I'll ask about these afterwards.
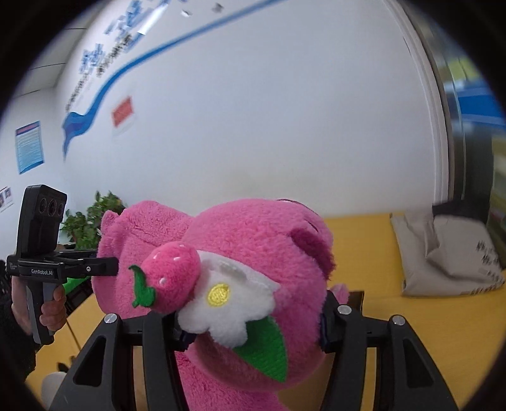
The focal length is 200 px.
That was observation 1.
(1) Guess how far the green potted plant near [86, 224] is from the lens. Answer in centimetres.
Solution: 99.0
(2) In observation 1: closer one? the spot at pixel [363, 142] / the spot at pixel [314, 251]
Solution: spot at pixel [314, 251]
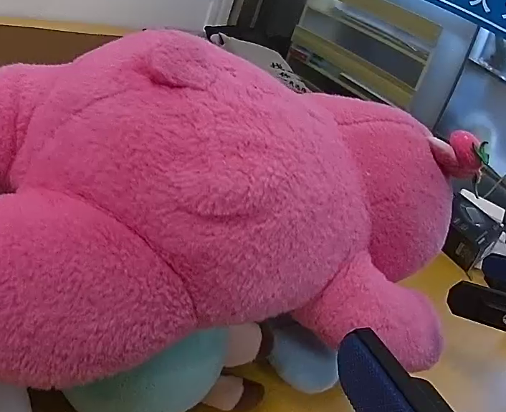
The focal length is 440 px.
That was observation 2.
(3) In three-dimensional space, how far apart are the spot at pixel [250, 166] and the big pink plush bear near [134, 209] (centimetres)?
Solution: 4.5
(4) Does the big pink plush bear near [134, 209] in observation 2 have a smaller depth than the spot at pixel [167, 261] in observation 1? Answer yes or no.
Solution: No.
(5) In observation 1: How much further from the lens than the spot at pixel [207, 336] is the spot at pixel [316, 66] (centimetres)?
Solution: 39.0
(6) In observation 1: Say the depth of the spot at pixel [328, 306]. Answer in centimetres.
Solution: 8.4
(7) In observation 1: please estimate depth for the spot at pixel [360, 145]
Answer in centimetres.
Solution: 53.7
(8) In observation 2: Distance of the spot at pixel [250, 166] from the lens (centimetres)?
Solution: 16.2
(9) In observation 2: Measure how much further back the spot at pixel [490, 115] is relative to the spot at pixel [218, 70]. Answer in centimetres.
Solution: 63.9
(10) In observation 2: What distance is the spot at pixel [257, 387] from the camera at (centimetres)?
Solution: 27.2
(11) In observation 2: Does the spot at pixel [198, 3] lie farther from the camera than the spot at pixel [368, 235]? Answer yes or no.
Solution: Yes.
